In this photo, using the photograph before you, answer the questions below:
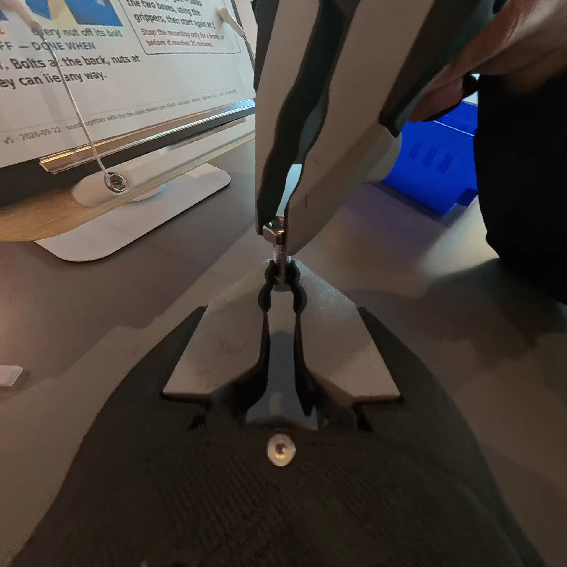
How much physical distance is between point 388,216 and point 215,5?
29.4 cm

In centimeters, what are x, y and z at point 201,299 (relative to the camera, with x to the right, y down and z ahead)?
(-7.1, 1.4, 20.7)

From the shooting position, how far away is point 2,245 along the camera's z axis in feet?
0.696

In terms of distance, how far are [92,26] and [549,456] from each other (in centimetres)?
40.9

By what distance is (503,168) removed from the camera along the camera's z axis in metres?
0.186

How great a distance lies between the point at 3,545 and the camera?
0.108 metres

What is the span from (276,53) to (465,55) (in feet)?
0.237

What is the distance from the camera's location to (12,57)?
0.118 metres

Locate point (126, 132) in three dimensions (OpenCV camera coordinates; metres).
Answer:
(-0.105, -0.101, 0.159)

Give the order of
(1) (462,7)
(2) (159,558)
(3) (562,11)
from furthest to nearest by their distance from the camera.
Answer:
1. (3) (562,11)
2. (1) (462,7)
3. (2) (159,558)

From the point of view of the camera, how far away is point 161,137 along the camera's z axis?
0.176 metres

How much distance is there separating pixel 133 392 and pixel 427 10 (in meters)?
0.131

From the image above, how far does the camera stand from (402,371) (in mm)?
70

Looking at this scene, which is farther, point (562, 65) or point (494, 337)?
point (494, 337)

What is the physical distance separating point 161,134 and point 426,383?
0.723 ft

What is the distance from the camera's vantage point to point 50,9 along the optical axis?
0.129 metres

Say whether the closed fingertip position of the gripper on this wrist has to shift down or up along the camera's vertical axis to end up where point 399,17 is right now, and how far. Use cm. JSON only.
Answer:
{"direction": "up", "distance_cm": 6.3}

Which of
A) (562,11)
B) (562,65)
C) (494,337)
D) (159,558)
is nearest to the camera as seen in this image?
(159,558)

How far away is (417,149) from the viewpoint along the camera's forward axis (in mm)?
333

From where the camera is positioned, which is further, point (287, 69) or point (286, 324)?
point (286, 324)

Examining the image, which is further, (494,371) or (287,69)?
(494,371)

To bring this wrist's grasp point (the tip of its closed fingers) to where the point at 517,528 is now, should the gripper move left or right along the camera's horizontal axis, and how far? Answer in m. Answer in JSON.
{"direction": "right", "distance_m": 0.043}

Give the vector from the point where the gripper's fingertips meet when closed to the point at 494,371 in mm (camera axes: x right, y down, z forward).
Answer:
(180, 90, 50)

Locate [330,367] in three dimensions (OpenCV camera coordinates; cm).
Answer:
(1.4, 2.5, 7.1)

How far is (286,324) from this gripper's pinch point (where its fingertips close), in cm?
7.2

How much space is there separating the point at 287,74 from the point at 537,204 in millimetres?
225

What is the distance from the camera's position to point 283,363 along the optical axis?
18.1 cm
